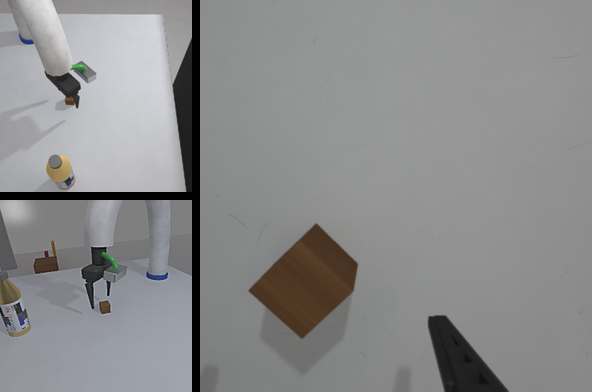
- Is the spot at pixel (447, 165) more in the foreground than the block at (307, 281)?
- No.
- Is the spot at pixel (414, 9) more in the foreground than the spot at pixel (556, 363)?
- Yes.
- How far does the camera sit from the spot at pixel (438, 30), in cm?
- Depth: 12.4 cm.
